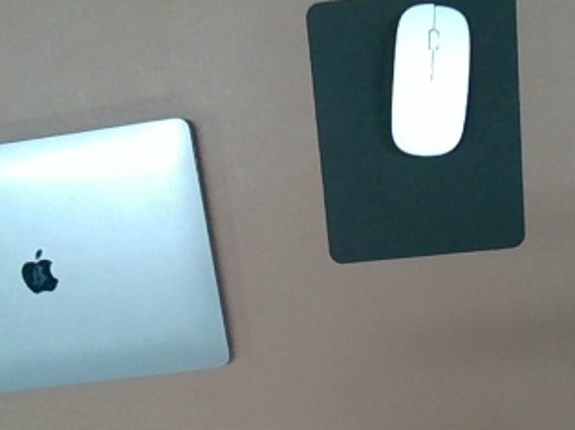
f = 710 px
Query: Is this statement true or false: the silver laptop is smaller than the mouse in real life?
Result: false
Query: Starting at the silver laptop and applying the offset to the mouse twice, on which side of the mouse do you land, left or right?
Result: right
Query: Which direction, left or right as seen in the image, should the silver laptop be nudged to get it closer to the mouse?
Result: right
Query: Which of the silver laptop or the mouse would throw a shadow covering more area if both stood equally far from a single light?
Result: the silver laptop
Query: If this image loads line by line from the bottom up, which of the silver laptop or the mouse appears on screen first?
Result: the silver laptop
